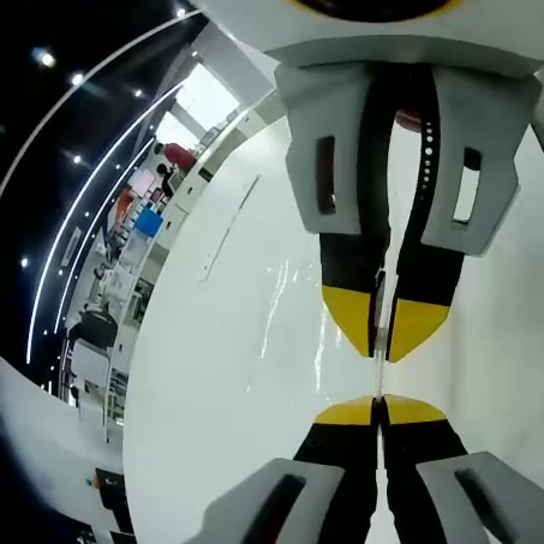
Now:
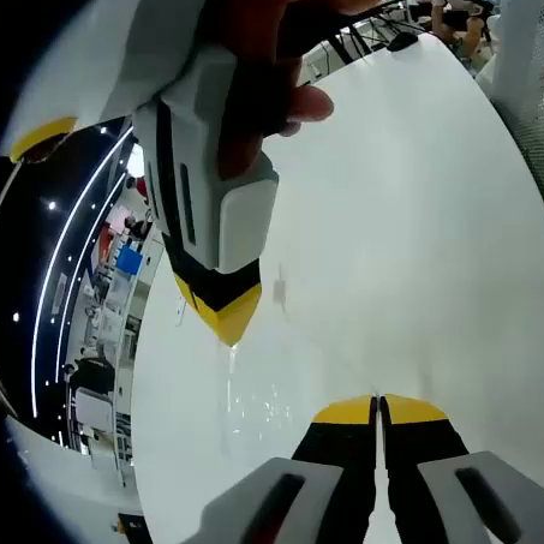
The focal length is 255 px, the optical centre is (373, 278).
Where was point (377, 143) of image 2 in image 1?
hidden
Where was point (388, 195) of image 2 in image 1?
hidden
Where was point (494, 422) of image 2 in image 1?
[517, 367]
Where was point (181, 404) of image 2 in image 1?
[193, 354]
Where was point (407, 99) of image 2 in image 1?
hidden
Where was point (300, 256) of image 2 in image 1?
hidden
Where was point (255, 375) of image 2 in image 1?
[287, 322]
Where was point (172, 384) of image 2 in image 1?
[185, 336]
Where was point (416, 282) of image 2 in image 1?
hidden
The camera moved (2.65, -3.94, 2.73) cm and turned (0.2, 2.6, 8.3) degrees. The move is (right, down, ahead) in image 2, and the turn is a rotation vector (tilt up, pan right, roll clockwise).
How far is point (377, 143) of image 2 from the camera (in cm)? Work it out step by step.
In image 1: hidden, so can't triangulate
Estimated depth ≈ 28.6 cm
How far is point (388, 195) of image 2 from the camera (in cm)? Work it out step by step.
In image 1: hidden, so can't triangulate
Estimated depth ≈ 23.9 cm
